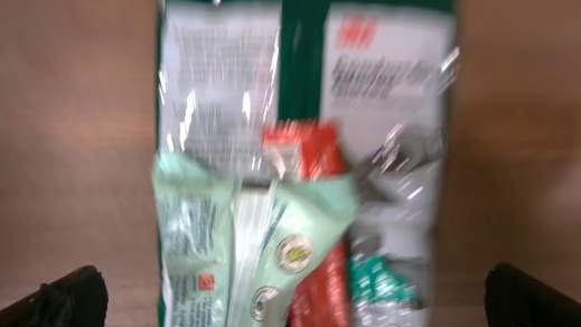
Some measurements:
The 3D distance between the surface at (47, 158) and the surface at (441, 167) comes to 187 mm.
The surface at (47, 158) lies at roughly 161 mm from the camera.
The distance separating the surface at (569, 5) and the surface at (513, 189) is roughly 104 mm.
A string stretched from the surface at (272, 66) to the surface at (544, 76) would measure 147 mm.
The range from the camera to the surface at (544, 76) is 189 mm.
